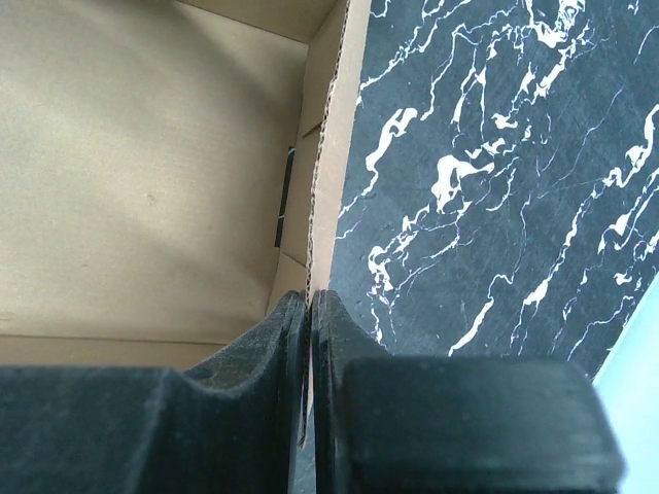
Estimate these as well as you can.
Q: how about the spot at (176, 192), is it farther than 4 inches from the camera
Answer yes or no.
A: yes
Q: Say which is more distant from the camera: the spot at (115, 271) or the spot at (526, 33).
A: the spot at (526, 33)
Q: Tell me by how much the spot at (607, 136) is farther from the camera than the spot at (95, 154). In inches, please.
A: about 5.3 inches
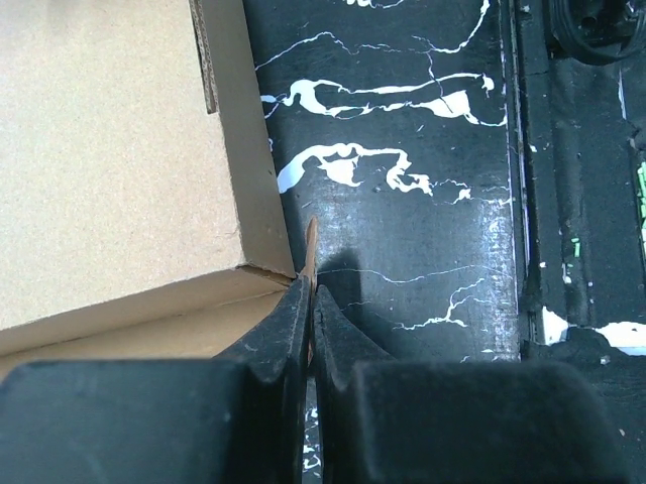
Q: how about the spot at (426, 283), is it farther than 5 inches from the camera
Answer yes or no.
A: yes
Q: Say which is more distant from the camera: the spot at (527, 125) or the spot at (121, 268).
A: the spot at (527, 125)
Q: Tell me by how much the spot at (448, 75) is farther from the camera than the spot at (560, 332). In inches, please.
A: about 1.2 inches
